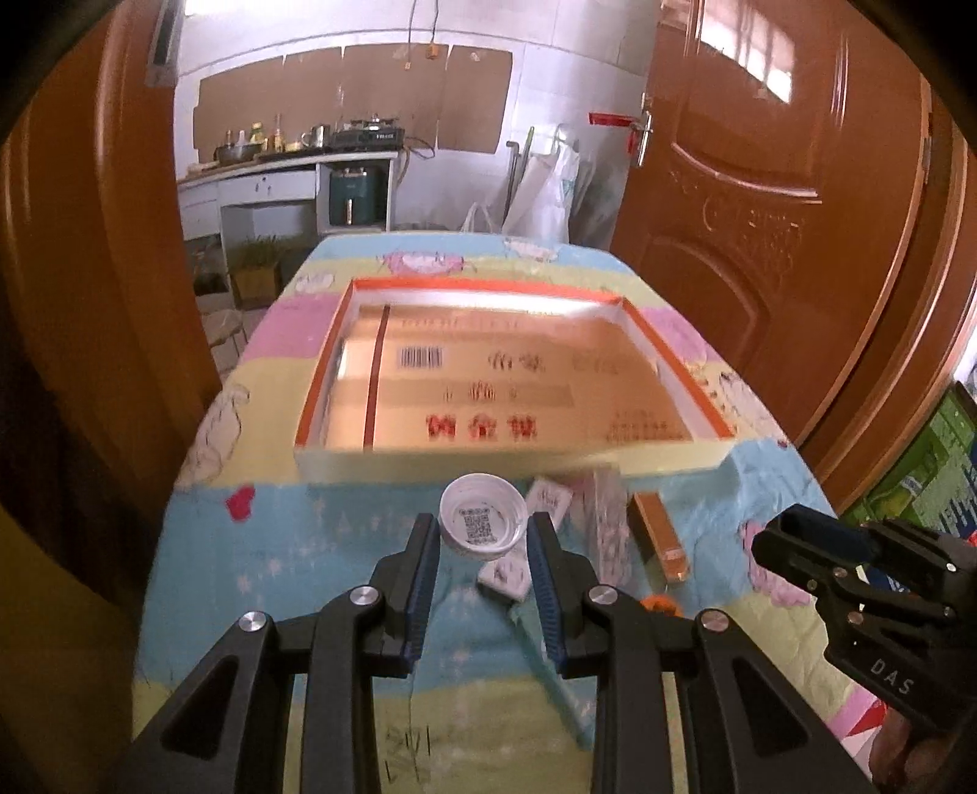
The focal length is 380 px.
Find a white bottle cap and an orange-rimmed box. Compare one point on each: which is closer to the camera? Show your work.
White bottle cap: pixel (483, 517), depth ≈ 12.9 cm
Orange-rimmed box: pixel (374, 420), depth ≈ 24.6 cm
Comparison: 12.9 < 24.6
Answer: white bottle cap
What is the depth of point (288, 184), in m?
1.192
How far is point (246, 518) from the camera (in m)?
0.179
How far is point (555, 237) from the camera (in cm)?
135.2
